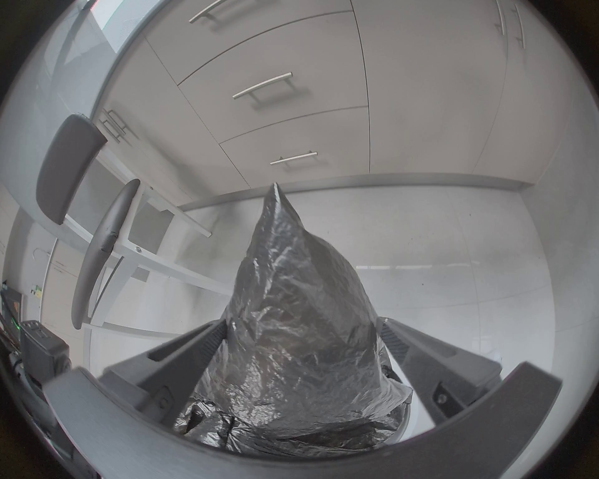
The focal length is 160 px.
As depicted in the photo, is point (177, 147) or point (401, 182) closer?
point (177, 147)

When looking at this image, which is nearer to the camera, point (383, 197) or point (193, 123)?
point (193, 123)

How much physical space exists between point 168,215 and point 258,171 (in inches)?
35.21

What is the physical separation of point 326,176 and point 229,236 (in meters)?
0.493

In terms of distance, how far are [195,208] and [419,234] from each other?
3.844 ft

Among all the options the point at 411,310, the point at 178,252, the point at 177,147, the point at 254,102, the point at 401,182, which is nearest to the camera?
the point at 254,102

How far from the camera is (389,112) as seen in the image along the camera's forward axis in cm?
29.9

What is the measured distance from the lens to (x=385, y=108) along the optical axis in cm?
29.4

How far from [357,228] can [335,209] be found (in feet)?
0.383

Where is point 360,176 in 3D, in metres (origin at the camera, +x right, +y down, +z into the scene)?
(0.225, -0.234, 0.562)

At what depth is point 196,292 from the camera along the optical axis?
2.007ft

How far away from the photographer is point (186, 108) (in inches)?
12.71

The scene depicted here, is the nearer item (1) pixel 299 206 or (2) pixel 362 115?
(2) pixel 362 115

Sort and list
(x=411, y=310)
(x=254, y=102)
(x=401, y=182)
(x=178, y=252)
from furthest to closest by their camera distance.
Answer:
(x=178, y=252)
(x=401, y=182)
(x=411, y=310)
(x=254, y=102)

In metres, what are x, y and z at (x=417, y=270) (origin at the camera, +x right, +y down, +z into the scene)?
(0.347, 0.091, 0.408)

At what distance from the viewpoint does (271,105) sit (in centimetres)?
33.1

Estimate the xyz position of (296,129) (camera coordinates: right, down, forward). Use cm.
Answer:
(-1.0, -29.9, 38.9)

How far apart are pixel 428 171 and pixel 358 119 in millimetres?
296

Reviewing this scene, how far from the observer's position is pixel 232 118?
1.195 ft

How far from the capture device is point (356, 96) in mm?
285

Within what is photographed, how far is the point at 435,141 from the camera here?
1.066 ft

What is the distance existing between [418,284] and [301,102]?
0.573m

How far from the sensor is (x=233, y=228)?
0.718 meters
